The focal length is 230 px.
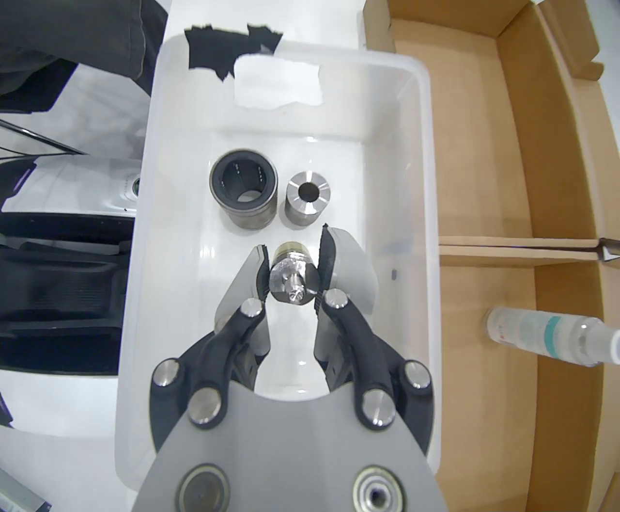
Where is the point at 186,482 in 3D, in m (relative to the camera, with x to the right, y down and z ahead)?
(-0.024, 0.048, 0.044)

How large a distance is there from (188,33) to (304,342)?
10.55 inches

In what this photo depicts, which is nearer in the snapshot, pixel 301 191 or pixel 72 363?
pixel 301 191

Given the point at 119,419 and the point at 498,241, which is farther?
the point at 498,241

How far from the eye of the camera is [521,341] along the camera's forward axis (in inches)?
8.10

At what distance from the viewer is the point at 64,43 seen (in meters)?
0.250

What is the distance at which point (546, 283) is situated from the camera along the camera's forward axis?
0.248 m

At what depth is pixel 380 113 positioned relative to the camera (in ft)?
0.708

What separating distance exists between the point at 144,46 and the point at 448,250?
20.86 inches

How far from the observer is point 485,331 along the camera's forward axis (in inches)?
9.76

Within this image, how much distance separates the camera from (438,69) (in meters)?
0.281

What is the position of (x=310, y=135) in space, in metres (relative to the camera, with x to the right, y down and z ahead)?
(0.008, -0.124, 0.253)

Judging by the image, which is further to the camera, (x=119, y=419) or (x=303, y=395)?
(x=303, y=395)

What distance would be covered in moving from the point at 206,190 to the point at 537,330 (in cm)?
34.1

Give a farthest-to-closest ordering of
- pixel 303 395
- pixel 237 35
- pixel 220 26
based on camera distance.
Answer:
pixel 220 26
pixel 303 395
pixel 237 35

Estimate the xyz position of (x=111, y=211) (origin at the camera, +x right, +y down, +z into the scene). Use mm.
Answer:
(-375, -71, 440)

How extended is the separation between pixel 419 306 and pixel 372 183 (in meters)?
0.142

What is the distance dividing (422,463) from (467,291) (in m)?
0.257

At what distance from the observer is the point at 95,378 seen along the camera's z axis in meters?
0.410

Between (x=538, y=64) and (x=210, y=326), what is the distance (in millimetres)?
490

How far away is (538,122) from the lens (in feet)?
0.840

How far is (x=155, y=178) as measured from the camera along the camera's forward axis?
145mm

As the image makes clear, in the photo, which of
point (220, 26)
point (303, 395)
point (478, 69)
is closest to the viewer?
point (303, 395)
